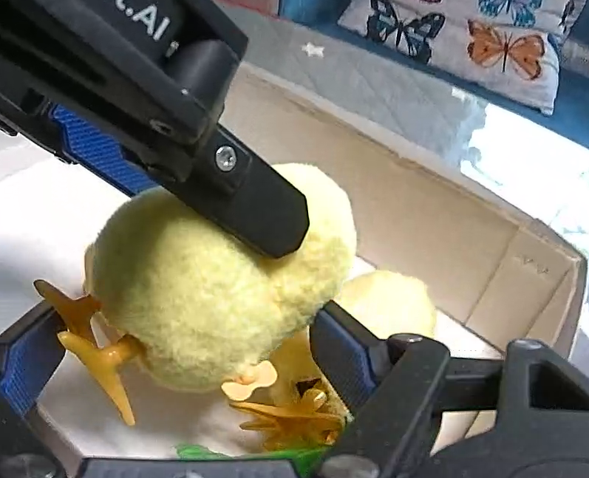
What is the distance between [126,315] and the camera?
0.12 meters

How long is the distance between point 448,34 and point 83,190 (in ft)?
4.09

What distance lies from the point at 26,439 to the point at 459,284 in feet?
0.74

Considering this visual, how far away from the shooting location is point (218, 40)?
0.09 metres

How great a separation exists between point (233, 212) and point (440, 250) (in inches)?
6.44

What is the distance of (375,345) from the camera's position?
0.11m

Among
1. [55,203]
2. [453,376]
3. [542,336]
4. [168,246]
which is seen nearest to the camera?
[453,376]

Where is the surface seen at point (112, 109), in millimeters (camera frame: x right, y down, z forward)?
(-33, -23, 94)

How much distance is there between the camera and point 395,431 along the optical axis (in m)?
0.07

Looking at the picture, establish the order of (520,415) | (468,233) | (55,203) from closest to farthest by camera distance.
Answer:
(520,415), (468,233), (55,203)

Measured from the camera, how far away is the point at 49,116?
0.14 meters

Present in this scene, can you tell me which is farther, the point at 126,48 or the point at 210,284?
the point at 210,284

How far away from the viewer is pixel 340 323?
125mm

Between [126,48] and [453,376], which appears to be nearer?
[126,48]

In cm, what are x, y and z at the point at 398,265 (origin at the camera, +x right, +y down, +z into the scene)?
(5.3, 1.4, 27.5)

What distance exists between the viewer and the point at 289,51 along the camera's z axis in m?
0.46

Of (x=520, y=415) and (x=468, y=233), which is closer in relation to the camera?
(x=520, y=415)

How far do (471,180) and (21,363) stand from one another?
19.9 cm

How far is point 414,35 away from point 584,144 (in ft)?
1.68

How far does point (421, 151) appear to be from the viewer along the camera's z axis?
0.25 meters

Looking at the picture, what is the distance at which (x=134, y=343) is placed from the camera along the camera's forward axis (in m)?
0.13

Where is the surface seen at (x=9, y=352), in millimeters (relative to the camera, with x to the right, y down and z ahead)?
(-55, 24, 96)

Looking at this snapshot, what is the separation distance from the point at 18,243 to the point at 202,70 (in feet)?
0.65
